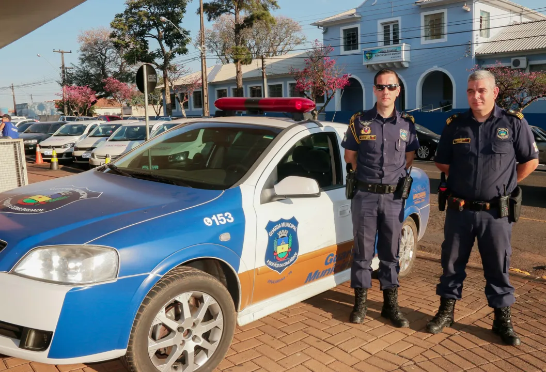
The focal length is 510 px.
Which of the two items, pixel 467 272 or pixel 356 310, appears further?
pixel 467 272

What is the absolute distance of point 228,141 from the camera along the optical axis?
164 inches

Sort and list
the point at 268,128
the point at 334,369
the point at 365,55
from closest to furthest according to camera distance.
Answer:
1. the point at 334,369
2. the point at 268,128
3. the point at 365,55

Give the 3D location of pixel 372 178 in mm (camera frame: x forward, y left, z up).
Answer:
(4012, -778, 58)

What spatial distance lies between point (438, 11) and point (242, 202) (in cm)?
3013

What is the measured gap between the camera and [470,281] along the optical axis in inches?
207

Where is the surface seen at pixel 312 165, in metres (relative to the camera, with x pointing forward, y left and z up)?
(4.30, -0.33, 0.17)

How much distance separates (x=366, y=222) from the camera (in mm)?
4016

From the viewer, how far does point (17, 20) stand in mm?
11055

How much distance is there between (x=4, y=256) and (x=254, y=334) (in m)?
1.92

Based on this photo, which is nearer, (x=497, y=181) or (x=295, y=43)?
(x=497, y=181)

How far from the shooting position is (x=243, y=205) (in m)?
3.41

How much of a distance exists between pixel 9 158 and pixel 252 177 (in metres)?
5.12

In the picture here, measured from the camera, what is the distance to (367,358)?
3568 millimetres

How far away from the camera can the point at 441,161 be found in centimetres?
407

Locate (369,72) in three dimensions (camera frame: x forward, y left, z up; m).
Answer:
(33.41, -6.24, 7.40)

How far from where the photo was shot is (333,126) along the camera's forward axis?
4449mm

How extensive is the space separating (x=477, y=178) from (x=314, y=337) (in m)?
1.69

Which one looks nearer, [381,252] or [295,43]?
[381,252]

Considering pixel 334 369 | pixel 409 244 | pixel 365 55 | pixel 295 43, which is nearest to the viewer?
pixel 334 369

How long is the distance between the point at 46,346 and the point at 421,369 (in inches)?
91.6

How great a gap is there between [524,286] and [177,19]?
139ft

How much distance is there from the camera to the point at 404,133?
4.05 meters
